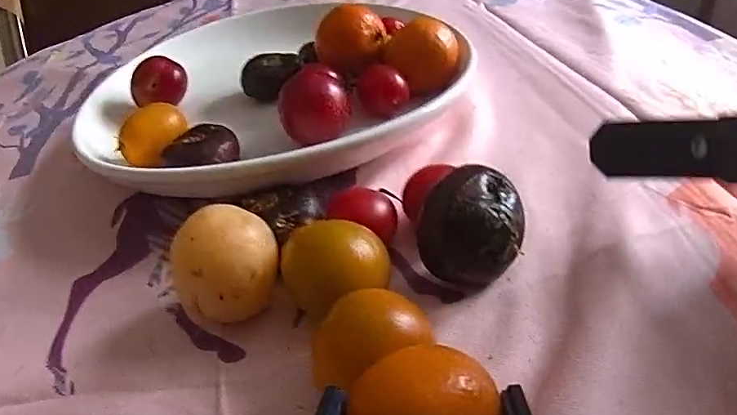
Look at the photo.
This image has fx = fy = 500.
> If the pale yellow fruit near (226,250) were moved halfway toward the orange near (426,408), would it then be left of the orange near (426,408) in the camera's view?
yes
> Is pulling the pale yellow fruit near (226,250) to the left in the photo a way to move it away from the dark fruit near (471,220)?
yes
